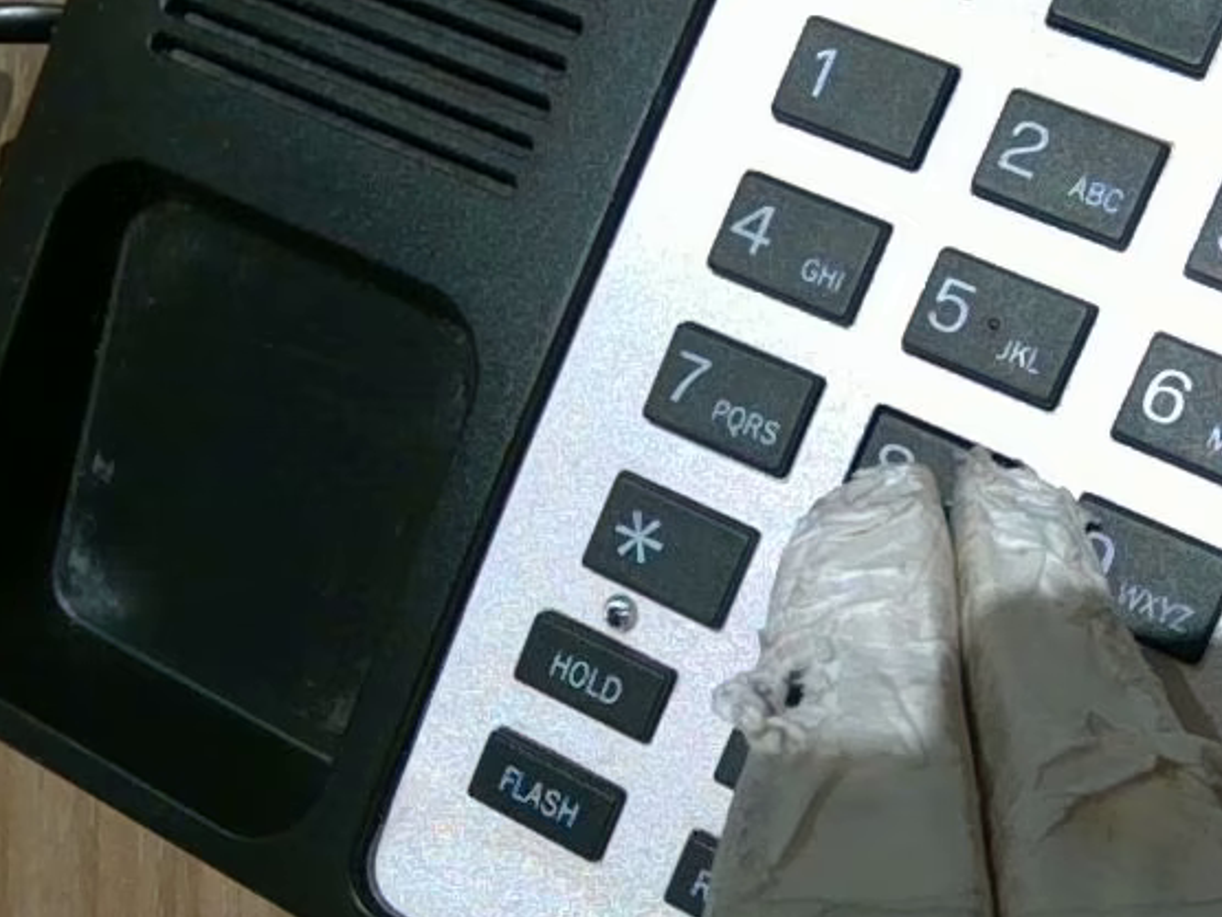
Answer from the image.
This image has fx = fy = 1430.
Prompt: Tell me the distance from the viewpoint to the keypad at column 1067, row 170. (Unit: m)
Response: About 0.117 m.

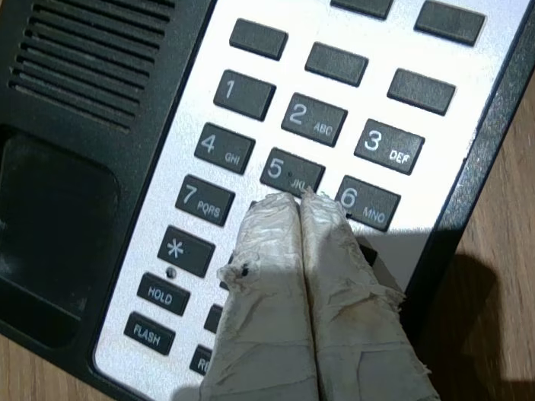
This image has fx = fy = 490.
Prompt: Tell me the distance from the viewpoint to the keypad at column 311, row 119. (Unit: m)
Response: About 0.119 m.

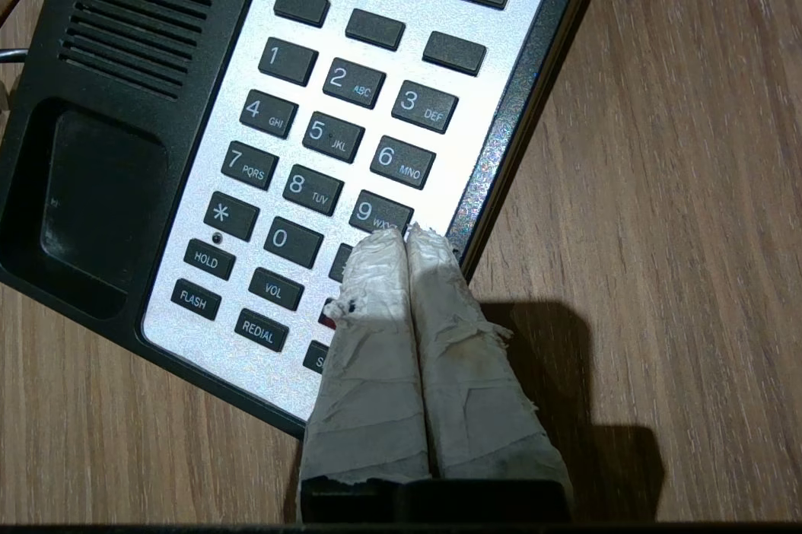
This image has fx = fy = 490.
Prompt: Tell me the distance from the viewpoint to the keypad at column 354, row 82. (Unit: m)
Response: About 0.122 m.

